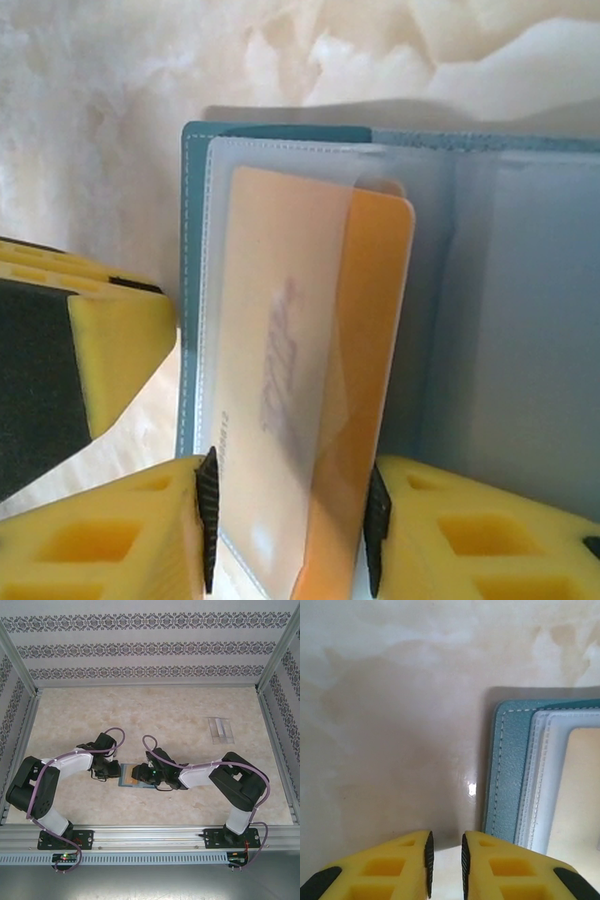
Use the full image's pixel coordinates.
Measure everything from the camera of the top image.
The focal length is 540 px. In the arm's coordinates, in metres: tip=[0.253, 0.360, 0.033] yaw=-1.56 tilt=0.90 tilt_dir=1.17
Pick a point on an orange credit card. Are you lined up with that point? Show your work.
Orange credit card: pixel (376, 356)
Spot straight below the gripper: (296, 479)
Error right in the image: about 0.015 m
Error up in the image: about 0.025 m
Image right, in the arm's axes = (cos(yaw), sin(yaw)) = (cos(-1.56), sin(-1.56)) = (0.011, -1.000)
Image up, in the arm's axes = (-sin(yaw), cos(yaw)) = (1.000, 0.011)
Move = error right * image right + error up * image up = 0.015 * (0.011, -1.000) + 0.025 * (1.000, 0.011) = (0.025, -0.015) m
New position = tip + move = (0.253, 0.360) + (0.025, -0.015) = (0.278, 0.345) m
Length of the move = sqrt(0.025^2 + (-0.015)^2) = 0.029 m
Lined up (within 0.02 m)? 0.029 >= 0.02, so no
